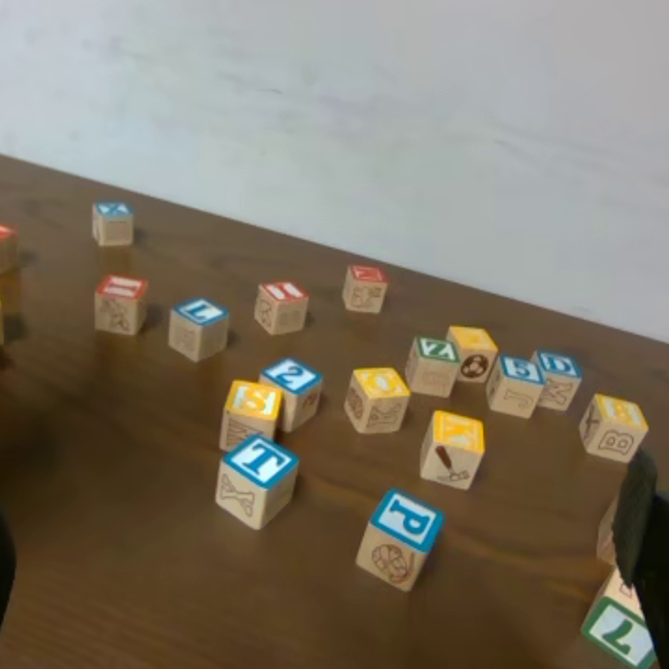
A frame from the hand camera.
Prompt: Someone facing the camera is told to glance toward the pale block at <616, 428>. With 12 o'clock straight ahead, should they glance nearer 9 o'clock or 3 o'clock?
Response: 9 o'clock

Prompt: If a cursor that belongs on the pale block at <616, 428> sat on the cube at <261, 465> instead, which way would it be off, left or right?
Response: left

